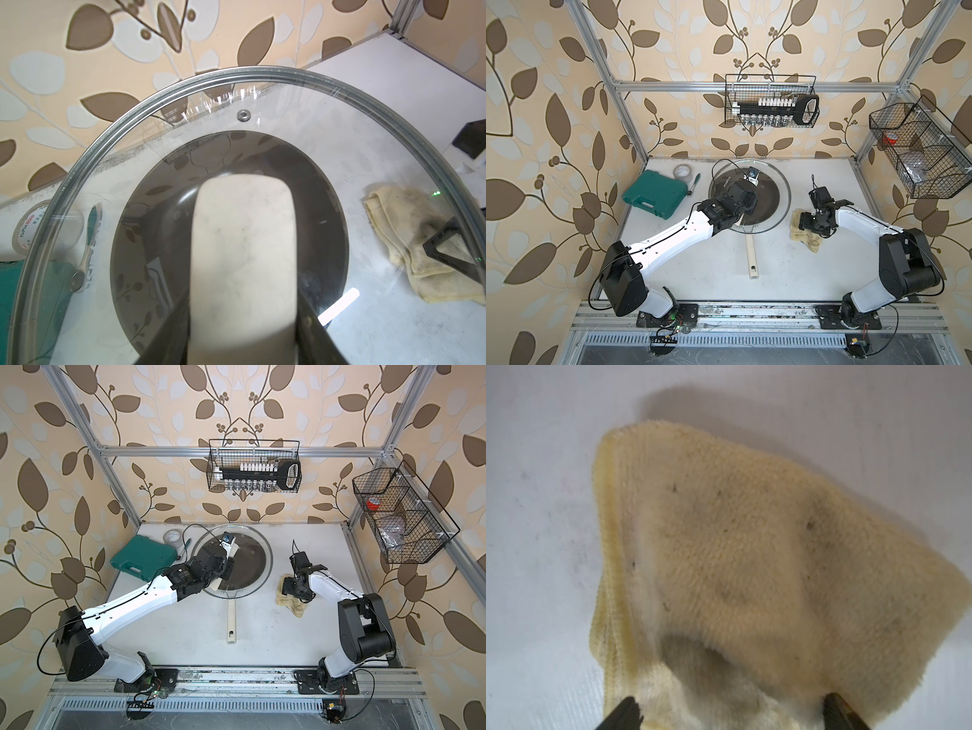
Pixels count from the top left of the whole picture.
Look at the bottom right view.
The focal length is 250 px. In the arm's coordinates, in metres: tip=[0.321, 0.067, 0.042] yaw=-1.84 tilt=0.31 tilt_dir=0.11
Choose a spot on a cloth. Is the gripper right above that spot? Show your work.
Cloth: pixel (748, 552)
Spot straight below the gripper: (725, 712)
Offset right in the image ≈ 0.008 m
Offset up in the image ≈ 0.057 m
Image right, in the arm's axes = (cos(yaw), sin(yaw)) = (cos(-1.84), sin(-1.84)) = (-0.266, -0.964)
Image up, in the arm's axes = (-sin(yaw), cos(yaw)) = (0.964, -0.266)
Move = offset right * image right + offset up * image up = 0.008 * (-0.266, -0.964) + 0.057 * (0.964, -0.266) = (0.053, -0.023) m
New position = tip + move = (0.321, 0.067) + (0.053, -0.023) = (0.374, 0.044) m
Length of the move = sqrt(0.053^2 + (-0.023)^2) = 0.058 m
Lined up (within 0.02 m)? 0.058 >= 0.02, so no
